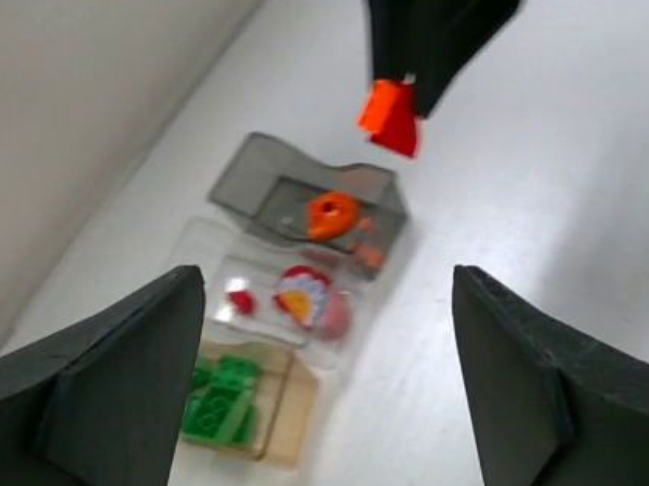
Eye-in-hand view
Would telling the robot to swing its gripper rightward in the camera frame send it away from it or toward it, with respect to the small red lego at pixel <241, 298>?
away from it
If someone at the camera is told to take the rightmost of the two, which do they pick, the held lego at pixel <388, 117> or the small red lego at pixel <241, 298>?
the held lego
